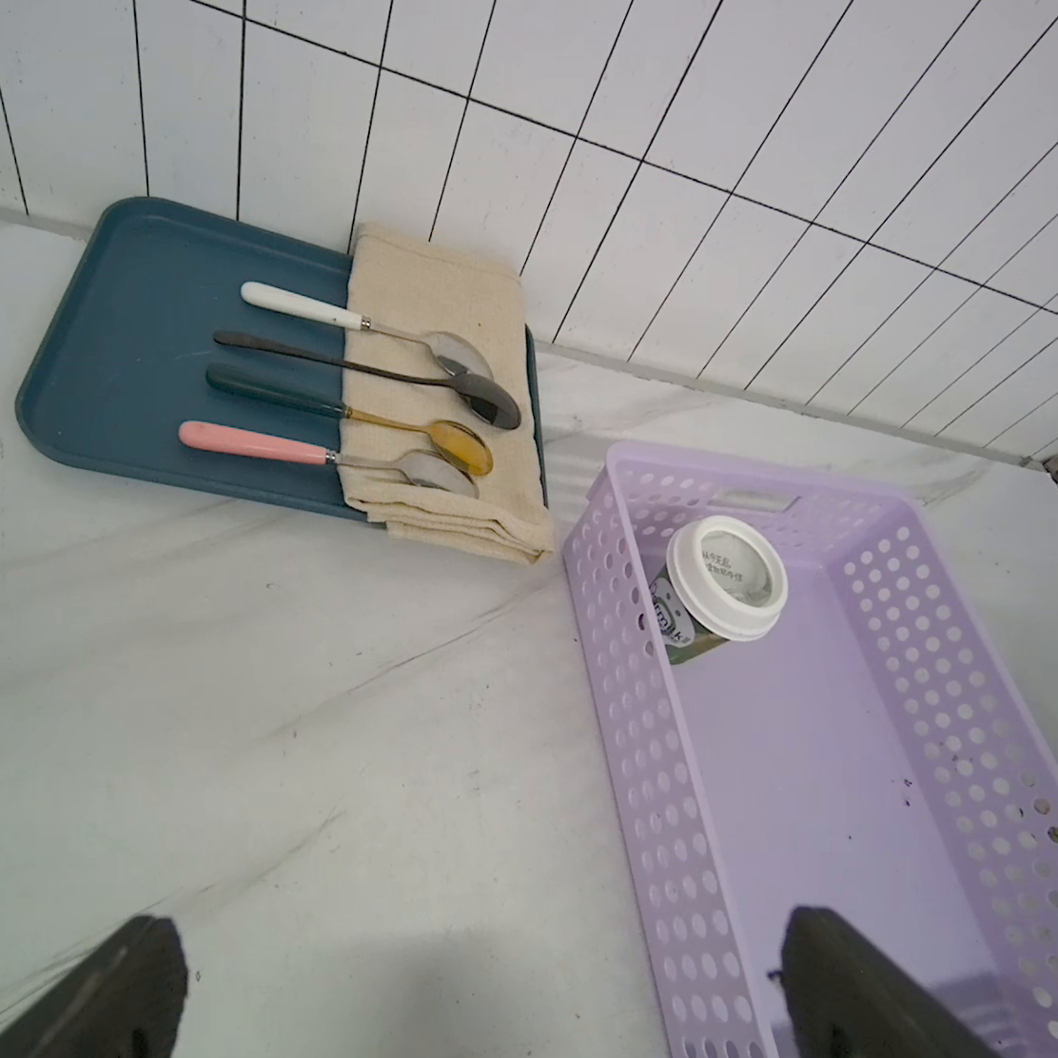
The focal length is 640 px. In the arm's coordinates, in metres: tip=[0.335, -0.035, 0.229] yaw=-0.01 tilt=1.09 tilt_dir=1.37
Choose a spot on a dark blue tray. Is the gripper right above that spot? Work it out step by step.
Dark blue tray: at (111, 390)
Where the gripper would land: (280, 993)
Offset right in the image ~ -0.139 m
Offset up in the image ~ 0.281 m
Image right, in the arm's axes = (cos(yaw), sin(yaw)) = (cos(-0.01), sin(-0.01)) = (1.000, -0.010)
Image up, in the arm's axes = (-sin(yaw), cos(yaw)) = (0.010, 1.000)
Move = offset right * image right + offset up * image up = -0.139 * (1.000, -0.010) + 0.281 * (0.010, 1.000) = (-0.136, 0.282) m
Goal = tip + move = (0.335, -0.035) + (-0.136, 0.282) = (0.199, 0.247) m
Distance to move = sqrt((-0.136)**2 + 0.282**2) = 0.313 m
Lined up (within 0.02 m)? 0.313 >= 0.02, so no
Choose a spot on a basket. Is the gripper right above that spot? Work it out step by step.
Basket: at (834, 767)
Where the gripper would land: (280, 993)
Offset right in the image ~ 0.336 m
Offset up in the image ~ 0.120 m
Image right, in the arm's axes = (cos(yaw), sin(yaw)) = (cos(-0.01), sin(-0.01)) = (1.000, -0.010)
Image up, in the arm's axes = (-sin(yaw), cos(yaw)) = (0.010, 1.000)
Move = offset right * image right + offset up * image up = 0.336 * (1.000, -0.010) + 0.120 * (0.010, 1.000) = (0.337, 0.117) m
Goal = tip + move = (0.335, -0.035) + (0.337, 0.117) = (0.672, 0.082) m
Distance to move = sqrt(0.337**2 + 0.117**2) = 0.357 m
Lined up (within 0.02 m)? 0.357 >= 0.02, so no
